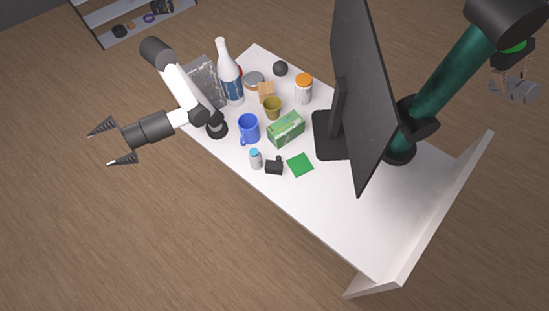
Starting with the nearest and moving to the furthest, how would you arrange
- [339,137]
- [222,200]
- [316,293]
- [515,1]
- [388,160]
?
[515,1]
[388,160]
[339,137]
[316,293]
[222,200]

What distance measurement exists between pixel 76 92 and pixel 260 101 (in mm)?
1746

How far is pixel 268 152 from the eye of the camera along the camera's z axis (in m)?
1.091

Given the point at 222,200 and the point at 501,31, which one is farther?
the point at 222,200

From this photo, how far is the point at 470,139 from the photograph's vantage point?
1829mm

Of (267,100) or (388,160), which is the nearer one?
(388,160)

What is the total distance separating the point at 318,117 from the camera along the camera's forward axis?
113.7 centimetres

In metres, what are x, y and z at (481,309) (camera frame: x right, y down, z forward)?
(0.983, 0.728, 1.414)

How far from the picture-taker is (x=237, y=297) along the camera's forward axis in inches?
59.01

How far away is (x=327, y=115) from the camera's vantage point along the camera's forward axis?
1139mm

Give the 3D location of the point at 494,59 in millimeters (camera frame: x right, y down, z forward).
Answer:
(633, -275, 861)

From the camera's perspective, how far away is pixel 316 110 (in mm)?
1153

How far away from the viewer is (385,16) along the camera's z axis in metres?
2.374

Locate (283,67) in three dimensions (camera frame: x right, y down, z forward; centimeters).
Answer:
(3.8, -35.3, 120.1)

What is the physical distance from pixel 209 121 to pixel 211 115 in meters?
0.025

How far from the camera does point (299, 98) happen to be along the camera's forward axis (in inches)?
44.99

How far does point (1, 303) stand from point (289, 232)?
153.6 centimetres

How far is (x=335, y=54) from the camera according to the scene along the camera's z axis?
101.8cm

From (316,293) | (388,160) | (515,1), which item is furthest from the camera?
(316,293)

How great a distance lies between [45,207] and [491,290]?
2465 millimetres

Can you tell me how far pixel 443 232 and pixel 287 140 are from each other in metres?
1.092

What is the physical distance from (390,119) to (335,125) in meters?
0.473

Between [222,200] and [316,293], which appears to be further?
[222,200]
